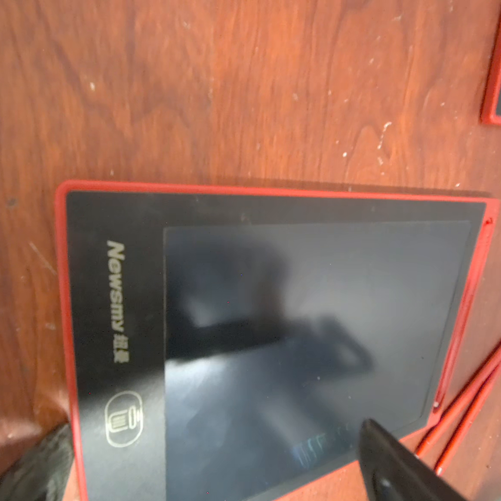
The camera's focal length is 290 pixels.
gripper translation to the tablet at pixel (x=265, y=316) - right by 18 mm, up by 22 mm and forward by 28 mm
the red stylus at pixel (x=471, y=396) separation from fingertips - 224 mm
